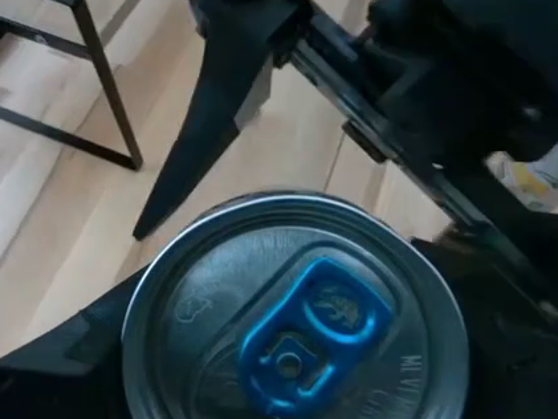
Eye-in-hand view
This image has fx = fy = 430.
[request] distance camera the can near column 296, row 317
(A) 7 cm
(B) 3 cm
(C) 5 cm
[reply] A
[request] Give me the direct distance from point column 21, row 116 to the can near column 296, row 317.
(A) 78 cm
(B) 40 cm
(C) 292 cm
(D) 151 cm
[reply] B
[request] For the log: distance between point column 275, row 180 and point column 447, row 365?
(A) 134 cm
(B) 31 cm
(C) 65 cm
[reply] B
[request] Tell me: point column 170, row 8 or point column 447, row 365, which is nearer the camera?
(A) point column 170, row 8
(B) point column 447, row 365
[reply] B
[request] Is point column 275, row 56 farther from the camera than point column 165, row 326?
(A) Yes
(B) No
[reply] A
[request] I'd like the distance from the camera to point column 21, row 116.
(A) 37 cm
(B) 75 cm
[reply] A
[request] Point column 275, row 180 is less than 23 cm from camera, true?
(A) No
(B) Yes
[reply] A
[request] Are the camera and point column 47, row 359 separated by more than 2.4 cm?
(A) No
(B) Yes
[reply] B
